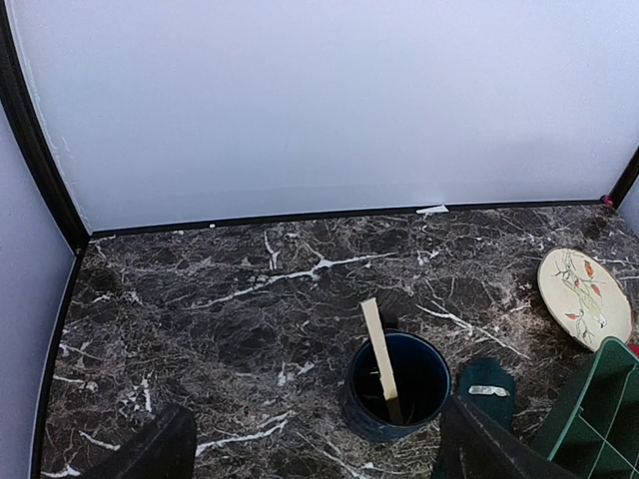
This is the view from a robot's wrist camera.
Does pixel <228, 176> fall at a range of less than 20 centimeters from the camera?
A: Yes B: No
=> B
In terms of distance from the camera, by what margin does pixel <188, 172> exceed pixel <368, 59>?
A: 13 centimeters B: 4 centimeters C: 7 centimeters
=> C
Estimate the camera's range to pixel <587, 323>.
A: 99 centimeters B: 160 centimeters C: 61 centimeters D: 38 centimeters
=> D
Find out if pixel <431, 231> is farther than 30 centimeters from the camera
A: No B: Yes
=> B
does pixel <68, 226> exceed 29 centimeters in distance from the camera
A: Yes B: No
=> A
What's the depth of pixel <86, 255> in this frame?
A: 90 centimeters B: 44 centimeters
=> B
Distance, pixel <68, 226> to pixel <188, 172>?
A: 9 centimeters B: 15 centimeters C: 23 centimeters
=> C
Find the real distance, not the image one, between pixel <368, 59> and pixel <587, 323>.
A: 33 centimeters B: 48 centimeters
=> B
